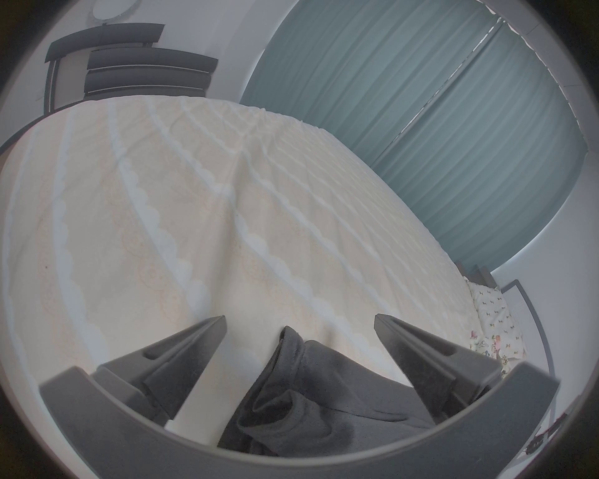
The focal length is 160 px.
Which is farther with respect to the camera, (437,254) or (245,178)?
(437,254)

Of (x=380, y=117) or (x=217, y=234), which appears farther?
(x=380, y=117)

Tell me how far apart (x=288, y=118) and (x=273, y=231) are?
653 millimetres

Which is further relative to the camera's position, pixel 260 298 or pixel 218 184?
pixel 218 184

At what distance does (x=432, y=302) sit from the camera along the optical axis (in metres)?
0.295

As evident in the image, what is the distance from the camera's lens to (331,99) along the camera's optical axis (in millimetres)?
1140

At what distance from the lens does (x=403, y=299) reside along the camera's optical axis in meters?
0.232

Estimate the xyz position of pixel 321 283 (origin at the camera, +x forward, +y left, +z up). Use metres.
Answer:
(0.162, -0.023, -0.045)

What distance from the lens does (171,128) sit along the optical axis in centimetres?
18.2

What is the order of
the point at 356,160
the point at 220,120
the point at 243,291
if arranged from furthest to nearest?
the point at 356,160, the point at 220,120, the point at 243,291

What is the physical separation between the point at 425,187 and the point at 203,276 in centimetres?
158.0

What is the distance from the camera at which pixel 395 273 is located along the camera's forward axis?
266 mm

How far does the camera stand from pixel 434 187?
1069mm

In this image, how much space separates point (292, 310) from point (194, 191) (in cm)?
14.7

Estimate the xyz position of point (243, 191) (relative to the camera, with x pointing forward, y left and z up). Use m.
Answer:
(0.178, 0.064, 0.056)

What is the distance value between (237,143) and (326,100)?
1464 millimetres

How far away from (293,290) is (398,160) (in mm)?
1463

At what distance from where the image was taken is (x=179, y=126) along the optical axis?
194mm

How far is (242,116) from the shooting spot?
34.8 cm

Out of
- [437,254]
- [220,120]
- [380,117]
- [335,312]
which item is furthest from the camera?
[380,117]

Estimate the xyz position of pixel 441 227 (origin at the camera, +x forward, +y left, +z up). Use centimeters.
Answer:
(117.1, -128.3, 10.9)

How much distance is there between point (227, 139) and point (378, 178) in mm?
905

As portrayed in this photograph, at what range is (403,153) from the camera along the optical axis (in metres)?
1.084
